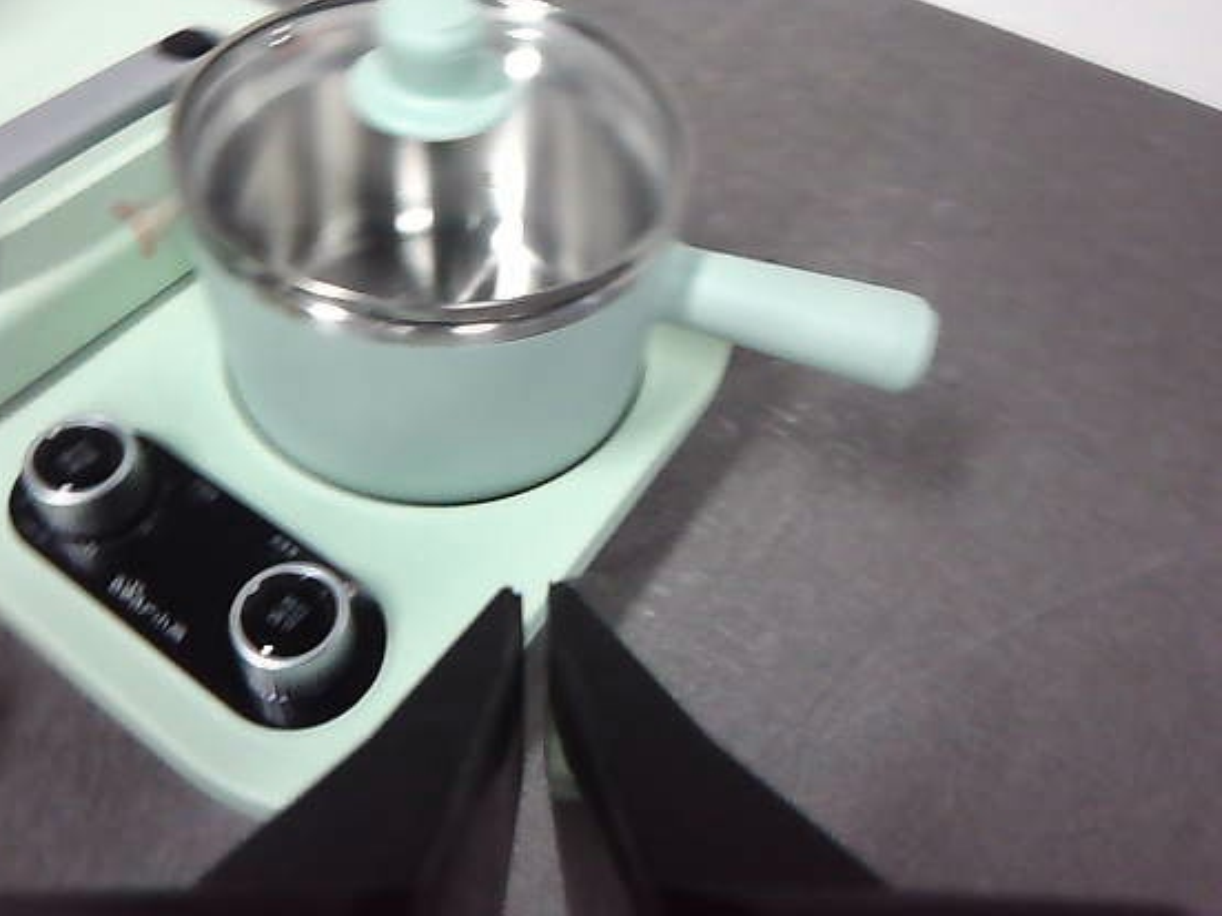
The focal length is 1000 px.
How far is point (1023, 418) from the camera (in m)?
0.438
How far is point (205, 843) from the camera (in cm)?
30.7
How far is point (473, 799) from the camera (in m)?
0.083
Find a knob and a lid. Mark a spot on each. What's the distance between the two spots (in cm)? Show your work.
Knob: at (85, 477), depth ≈ 30.0 cm
Lid: at (415, 194), depth ≈ 34.6 cm
Gap across the image ≈ 13.2 cm
Depth gap = 34.6 - 30.0 = 4.6 cm
Total distance = √(gap across the image² + depth gap²) = √(13.2² + 4.6²) = 14.0 cm
